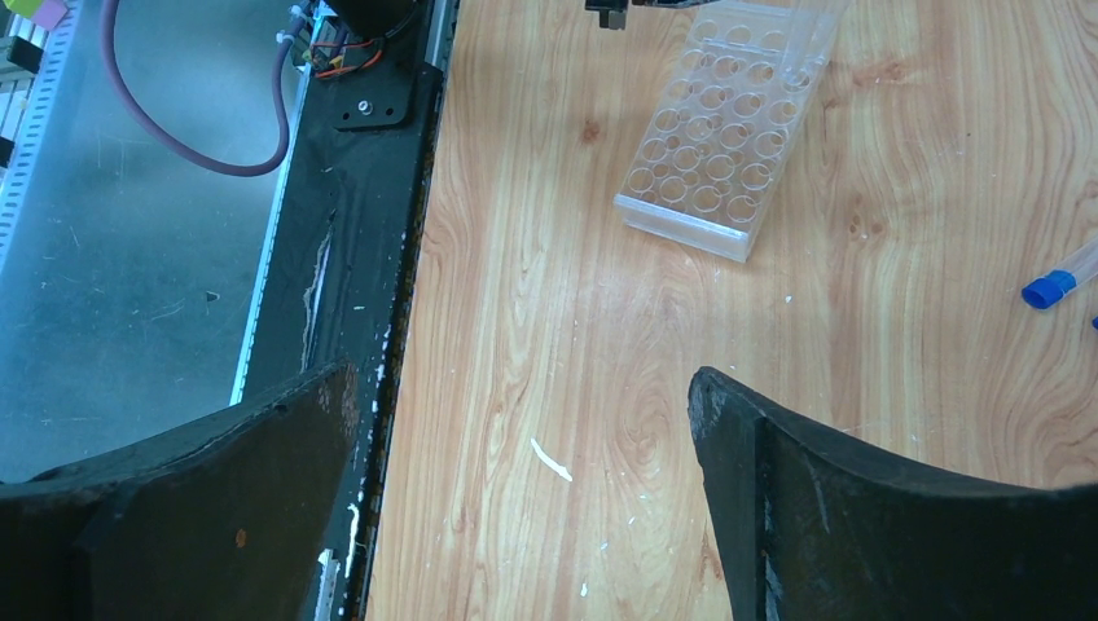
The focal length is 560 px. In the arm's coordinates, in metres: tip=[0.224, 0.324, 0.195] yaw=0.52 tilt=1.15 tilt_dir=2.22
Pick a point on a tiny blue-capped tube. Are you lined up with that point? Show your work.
Tiny blue-capped tube: at (1076, 268)
Where the gripper would land if it went straight down: (625, 414)
Error right in the picture ~ 0.216 m
Error up in the picture ~ 0.059 m
Picture right, in the arm's axes = (cos(yaw), sin(yaw)) = (cos(0.52), sin(0.52)) = (0.868, 0.497)
Picture up, in the arm's axes = (-sin(yaw), cos(yaw)) = (-0.497, 0.868)
Move = error right * picture right + error up * picture up = 0.216 * (0.868, 0.497) + 0.059 * (-0.497, 0.868) = (0.158, 0.159) m
Goal = tip + move = (0.224, 0.324) + (0.158, 0.159) = (0.382, 0.483) m
Distance to move = sqrt(0.158**2 + 0.159**2) = 0.224 m
Lined up (within 0.02 m)? 0.224 >= 0.02, so no
